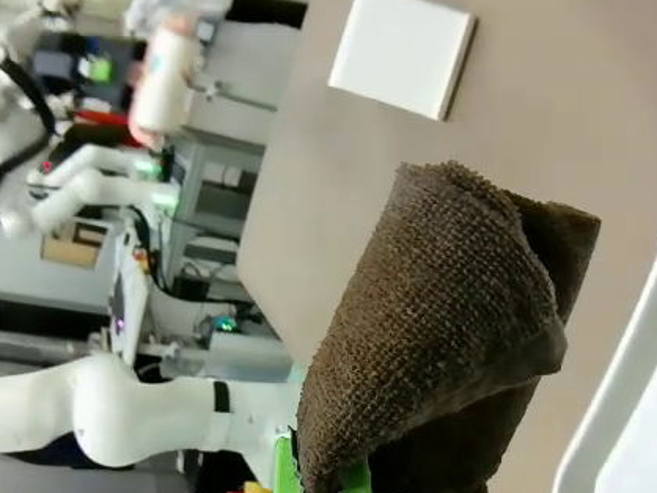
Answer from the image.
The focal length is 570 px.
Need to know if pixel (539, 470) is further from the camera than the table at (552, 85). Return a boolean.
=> false
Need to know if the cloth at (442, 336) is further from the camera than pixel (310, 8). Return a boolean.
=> false
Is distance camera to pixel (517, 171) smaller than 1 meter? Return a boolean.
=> true
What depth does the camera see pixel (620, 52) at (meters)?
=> It's 0.349 meters away.
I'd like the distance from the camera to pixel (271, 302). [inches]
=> It's about 32.1 inches away.
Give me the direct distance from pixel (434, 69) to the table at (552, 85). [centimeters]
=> Roughly 13.0 centimeters.
